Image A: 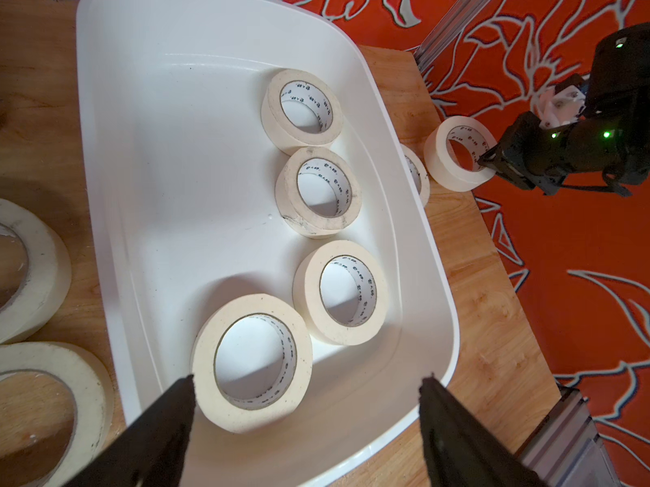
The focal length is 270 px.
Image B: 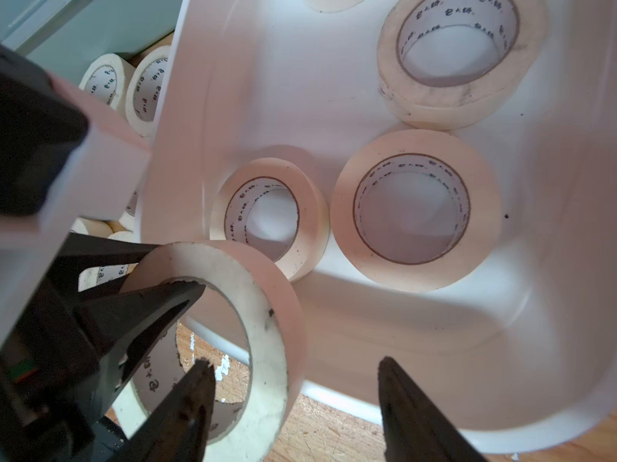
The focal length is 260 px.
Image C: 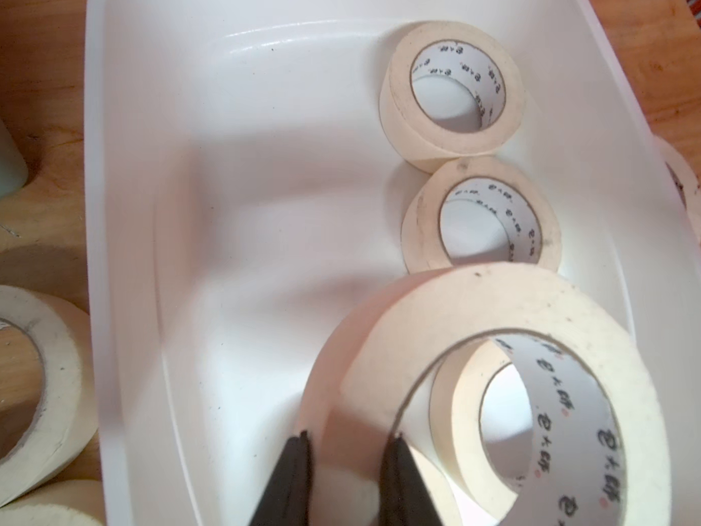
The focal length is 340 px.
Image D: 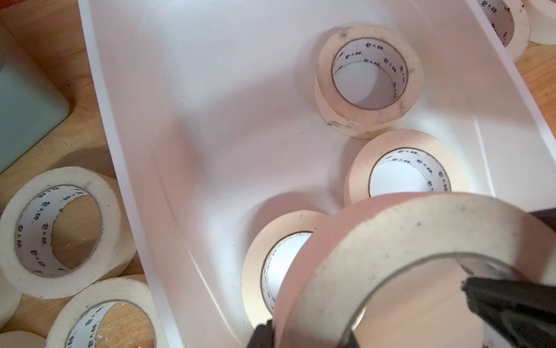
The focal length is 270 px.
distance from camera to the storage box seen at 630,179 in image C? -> It's 24.2 centimeters away.
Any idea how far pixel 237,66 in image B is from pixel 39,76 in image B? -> Somewhere around 26.1 centimeters.
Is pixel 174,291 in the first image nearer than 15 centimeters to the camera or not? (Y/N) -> N.
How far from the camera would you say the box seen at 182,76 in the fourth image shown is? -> It's 33.4 centimeters away.
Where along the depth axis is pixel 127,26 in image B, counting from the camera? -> 31.9 centimeters, roughly.
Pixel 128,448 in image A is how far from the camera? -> About 6.3 centimeters from the camera.
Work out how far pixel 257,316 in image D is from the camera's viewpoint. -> Estimated at 23.3 centimeters.
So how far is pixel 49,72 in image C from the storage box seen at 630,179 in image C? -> It comes to 43.9 centimeters.
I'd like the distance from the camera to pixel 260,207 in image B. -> About 25.5 centimeters.
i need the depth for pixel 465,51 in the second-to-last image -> Approximately 29.3 centimeters.
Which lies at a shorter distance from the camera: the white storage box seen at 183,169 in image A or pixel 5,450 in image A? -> Pretty sure it's pixel 5,450 in image A.
